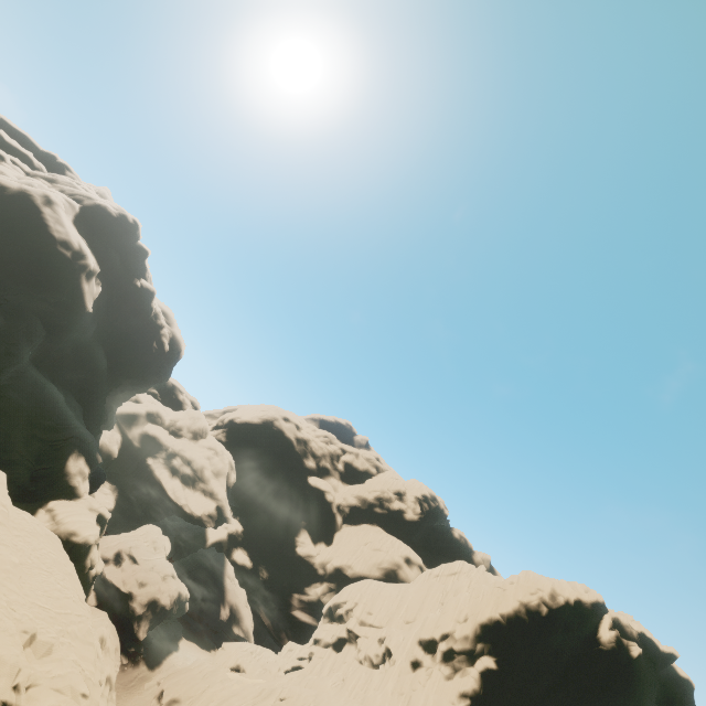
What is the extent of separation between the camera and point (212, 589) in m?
68.5

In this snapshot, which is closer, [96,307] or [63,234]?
[63,234]

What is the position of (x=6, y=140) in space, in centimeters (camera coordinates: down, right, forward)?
(-2762, -4512, 4591)

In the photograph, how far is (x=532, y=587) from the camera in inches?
1615

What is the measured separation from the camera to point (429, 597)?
55.9 m

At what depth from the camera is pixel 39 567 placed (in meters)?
24.1

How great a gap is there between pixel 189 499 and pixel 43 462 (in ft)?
126

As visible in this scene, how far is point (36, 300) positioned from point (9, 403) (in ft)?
36.0

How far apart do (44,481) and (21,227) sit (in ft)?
85.7

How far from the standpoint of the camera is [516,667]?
121 feet

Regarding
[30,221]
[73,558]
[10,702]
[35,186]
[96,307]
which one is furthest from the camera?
[96,307]

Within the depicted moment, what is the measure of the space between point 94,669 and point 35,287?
111 ft

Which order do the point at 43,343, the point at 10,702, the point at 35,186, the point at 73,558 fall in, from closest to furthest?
the point at 10,702
the point at 73,558
the point at 35,186
the point at 43,343

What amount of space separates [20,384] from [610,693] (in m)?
67.2

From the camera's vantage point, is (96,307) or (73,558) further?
(96,307)

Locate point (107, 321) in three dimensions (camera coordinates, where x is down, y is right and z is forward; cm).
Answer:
(-475, -3705, 5328)

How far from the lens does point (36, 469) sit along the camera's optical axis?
36.9 meters

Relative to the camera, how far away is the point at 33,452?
36562 millimetres

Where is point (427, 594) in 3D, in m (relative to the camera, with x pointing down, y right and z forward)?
(38.81, 11.99, 56.84)

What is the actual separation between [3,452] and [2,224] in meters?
22.0

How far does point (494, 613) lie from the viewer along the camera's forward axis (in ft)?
128

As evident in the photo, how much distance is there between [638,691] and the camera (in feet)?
117

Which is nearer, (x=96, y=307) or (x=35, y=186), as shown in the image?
(x=35, y=186)
